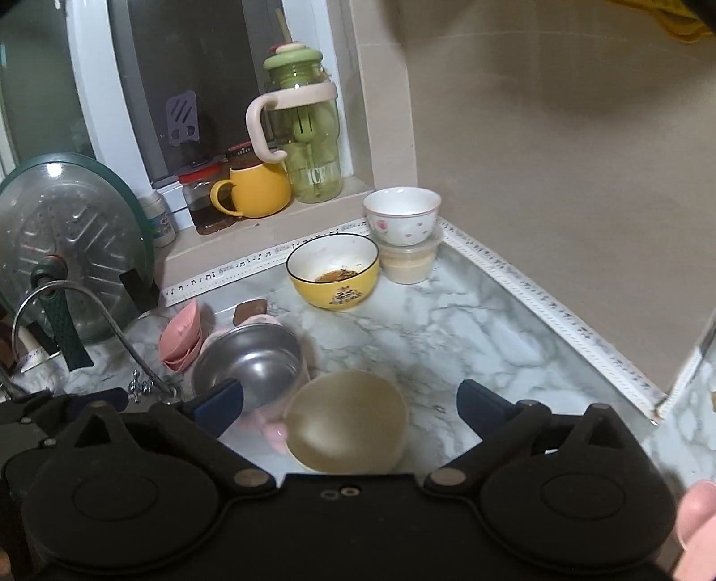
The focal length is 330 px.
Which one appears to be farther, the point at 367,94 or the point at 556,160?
the point at 367,94

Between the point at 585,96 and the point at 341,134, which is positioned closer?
the point at 585,96

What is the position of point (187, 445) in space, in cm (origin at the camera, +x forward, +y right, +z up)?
(6.5, -3.8, -3.3)

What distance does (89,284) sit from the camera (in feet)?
1.283

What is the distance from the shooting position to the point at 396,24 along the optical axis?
1.182 ft

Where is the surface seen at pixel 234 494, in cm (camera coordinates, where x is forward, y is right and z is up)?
(5.1, -2.1, -3.5)

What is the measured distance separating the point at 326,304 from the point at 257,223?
166 mm

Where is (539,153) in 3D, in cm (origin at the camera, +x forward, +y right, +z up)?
(27.7, 19.2, 15.3)

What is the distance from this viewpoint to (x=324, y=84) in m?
0.387

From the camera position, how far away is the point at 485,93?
30.5 cm

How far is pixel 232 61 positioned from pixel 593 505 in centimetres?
62.0

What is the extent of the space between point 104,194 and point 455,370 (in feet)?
1.632

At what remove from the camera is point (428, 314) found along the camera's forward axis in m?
0.452

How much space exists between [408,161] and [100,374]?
0.630 metres

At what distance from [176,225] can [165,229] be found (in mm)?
45

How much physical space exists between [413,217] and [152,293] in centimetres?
38.5

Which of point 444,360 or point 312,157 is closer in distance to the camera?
point 444,360

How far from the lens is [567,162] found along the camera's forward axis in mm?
249

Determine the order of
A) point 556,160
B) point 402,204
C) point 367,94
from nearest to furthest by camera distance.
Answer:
point 556,160 < point 367,94 < point 402,204

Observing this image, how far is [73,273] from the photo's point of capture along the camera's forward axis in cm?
36.8

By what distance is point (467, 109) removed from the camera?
1.129 feet

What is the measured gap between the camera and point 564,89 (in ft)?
0.684

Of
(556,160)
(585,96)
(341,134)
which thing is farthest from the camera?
(341,134)
